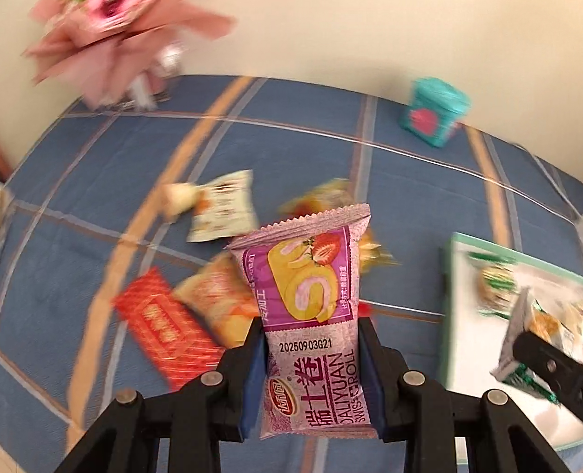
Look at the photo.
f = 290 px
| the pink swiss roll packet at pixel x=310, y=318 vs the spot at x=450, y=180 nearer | the pink swiss roll packet at pixel x=310, y=318 |
